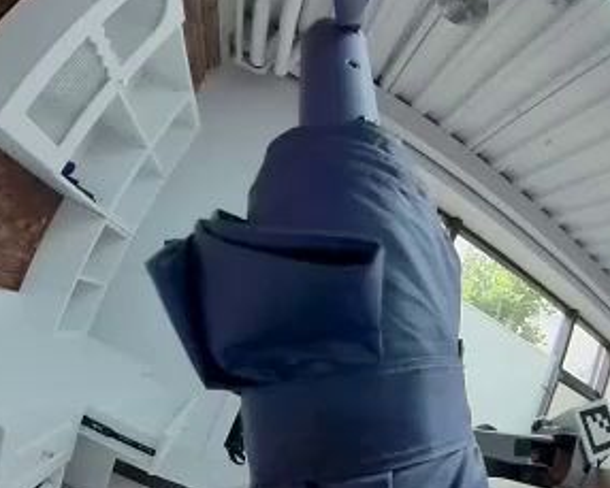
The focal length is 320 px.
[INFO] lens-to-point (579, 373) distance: 7.8 feet.
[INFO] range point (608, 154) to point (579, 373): 7.6 feet.
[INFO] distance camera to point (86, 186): 4.0 feet.
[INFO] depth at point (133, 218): 4.9 feet.
